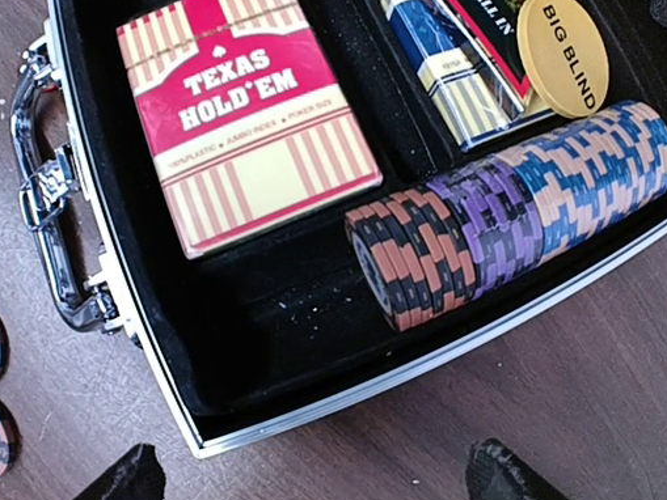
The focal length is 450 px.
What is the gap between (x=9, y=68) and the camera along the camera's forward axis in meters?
0.15

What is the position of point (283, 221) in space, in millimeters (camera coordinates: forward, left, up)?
(135, 15, 9)

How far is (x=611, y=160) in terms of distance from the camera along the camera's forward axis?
122 millimetres

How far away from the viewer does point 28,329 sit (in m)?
0.15

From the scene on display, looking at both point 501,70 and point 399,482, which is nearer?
point 501,70

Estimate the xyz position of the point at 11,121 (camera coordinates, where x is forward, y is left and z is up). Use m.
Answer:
(0.153, 0.141, 0.056)

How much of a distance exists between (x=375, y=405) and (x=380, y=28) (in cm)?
14.1

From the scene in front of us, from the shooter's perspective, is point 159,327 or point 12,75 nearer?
point 159,327

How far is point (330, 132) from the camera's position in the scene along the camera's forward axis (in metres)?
0.14

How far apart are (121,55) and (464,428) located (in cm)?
18.8

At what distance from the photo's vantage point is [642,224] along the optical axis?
137mm

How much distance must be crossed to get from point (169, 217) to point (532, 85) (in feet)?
0.42

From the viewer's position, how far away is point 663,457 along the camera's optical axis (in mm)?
163

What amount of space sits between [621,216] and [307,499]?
15.3 cm

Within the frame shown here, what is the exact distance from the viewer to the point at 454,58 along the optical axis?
14.1 centimetres

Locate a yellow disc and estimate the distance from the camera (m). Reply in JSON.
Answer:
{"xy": [564, 53], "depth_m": 0.131}

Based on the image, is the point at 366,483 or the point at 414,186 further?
the point at 366,483

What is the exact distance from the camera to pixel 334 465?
0.504ft
